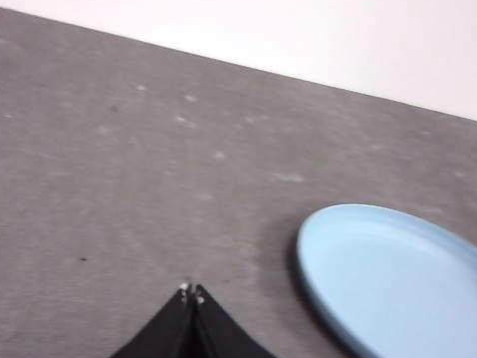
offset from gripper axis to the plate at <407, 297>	right: 17 cm, down: 12 cm
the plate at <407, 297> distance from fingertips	28 cm
